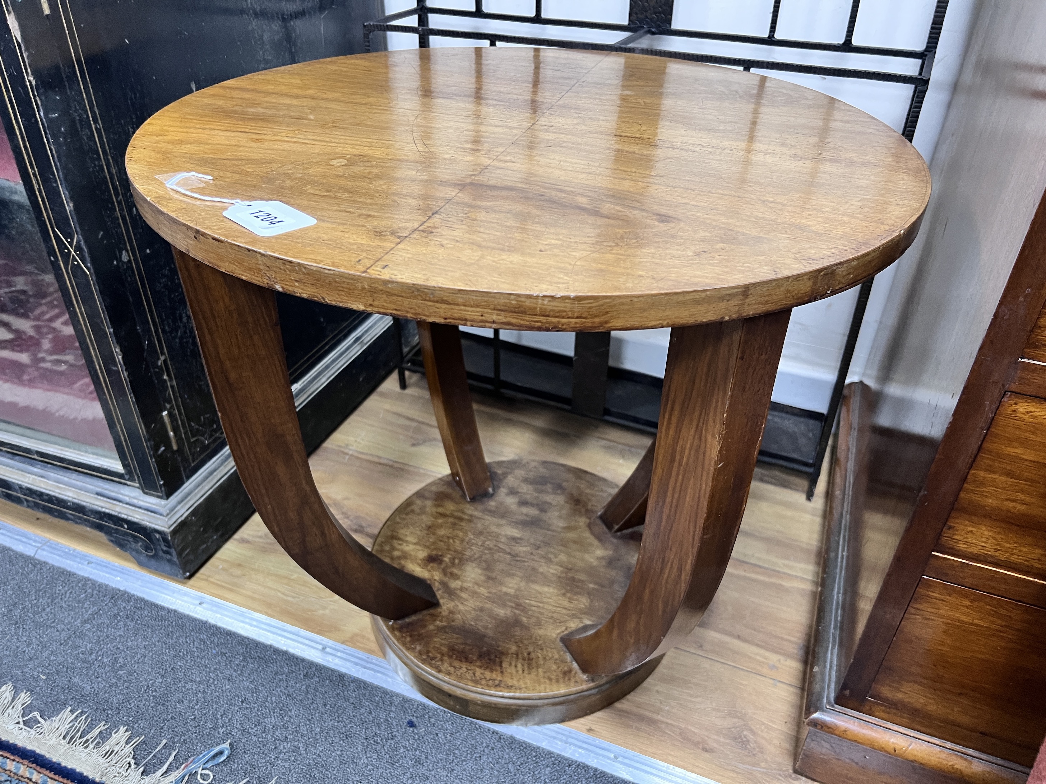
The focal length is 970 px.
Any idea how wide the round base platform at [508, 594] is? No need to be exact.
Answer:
30cm
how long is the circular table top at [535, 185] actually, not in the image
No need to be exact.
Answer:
60cm
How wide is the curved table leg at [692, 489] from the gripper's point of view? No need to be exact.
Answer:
8cm
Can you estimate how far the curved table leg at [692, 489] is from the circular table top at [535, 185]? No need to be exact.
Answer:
27cm
